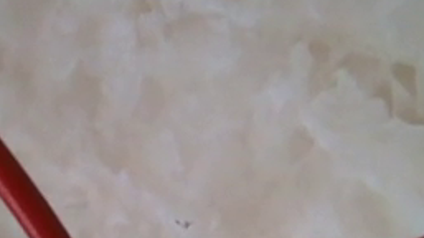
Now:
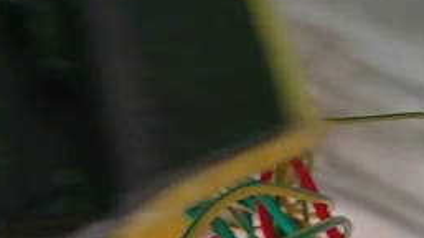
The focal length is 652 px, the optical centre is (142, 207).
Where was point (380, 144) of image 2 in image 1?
out of view
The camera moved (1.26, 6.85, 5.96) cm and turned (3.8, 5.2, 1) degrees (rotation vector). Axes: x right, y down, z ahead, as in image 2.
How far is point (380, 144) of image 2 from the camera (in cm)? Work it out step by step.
In image 1: out of view, so can't triangulate
Depth by eye: about 19.8 cm
